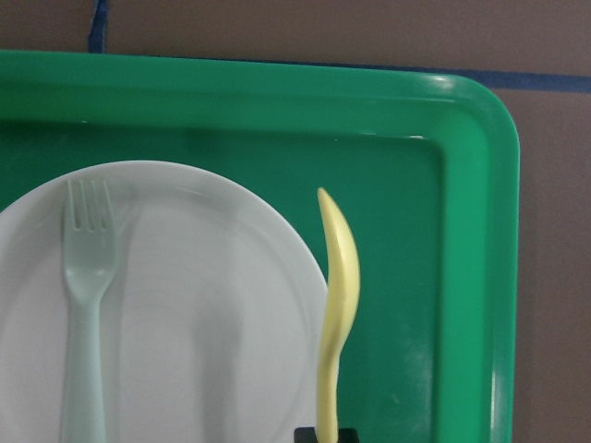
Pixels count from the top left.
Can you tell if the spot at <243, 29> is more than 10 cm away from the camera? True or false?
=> True.
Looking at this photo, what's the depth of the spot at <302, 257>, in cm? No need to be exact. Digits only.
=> 21
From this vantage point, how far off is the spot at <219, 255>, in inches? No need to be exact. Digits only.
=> 9
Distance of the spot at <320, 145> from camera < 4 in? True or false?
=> False.
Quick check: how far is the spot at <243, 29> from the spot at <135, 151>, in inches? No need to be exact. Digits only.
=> 3
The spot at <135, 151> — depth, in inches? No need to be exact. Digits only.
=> 9
